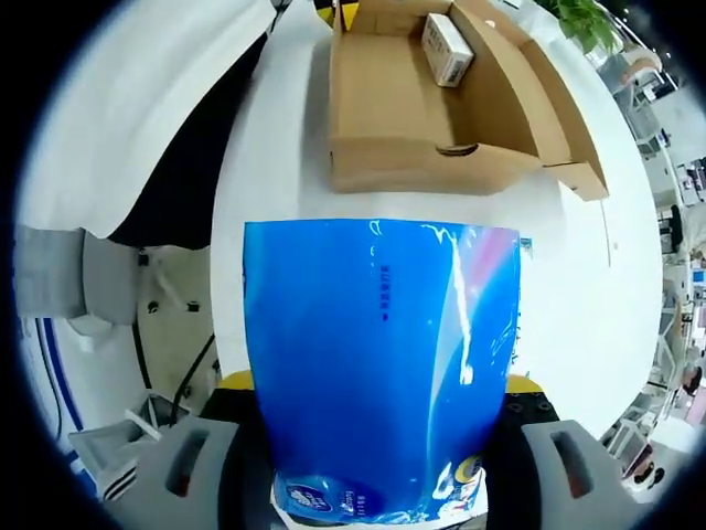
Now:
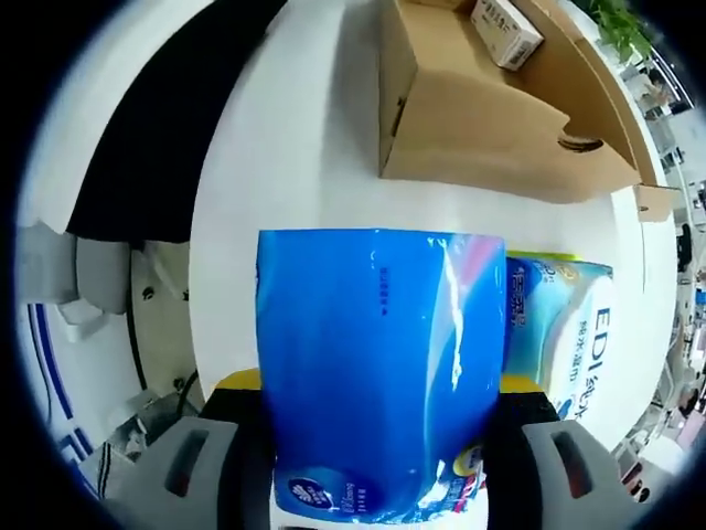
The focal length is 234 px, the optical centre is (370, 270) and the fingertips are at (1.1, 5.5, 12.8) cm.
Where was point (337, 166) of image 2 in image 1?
[307, 187]
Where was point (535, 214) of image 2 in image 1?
[471, 206]
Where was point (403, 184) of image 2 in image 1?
[355, 197]
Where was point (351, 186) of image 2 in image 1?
[317, 201]
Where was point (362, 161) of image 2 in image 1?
[324, 182]
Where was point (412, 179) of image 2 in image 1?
[361, 192]
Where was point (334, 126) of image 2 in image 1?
[306, 155]
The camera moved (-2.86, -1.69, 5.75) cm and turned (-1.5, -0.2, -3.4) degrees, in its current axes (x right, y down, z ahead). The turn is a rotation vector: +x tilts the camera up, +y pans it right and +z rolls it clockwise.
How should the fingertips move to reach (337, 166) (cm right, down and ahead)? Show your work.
In image 1: (307, 187)
Lens distortion: too large to triangulate
Depth ≈ 13.4 cm
Right of the camera ≈ -2.1 cm
Down from the camera ≈ -6.5 cm
Offset = (right, down, depth) - fingertips = (-2.1, -6.5, 13.4) - (1.1, 5.5, 12.8) = (-3.2, -12.0, 0.6) cm
Would the fingertips close on that exact spot? no
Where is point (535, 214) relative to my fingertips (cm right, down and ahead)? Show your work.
In image 1: (471, 206)
Lens distortion: too large to triangulate
Depth ≈ 14.4 cm
Right of the camera ≈ 12.7 cm
Down from the camera ≈ -4.3 cm
Offset = (right, down, depth) - fingertips = (12.7, -4.3, 14.4) - (1.1, 5.5, 12.8) = (11.6, -9.8, 1.6) cm
Would the fingertips close on that exact spot? no
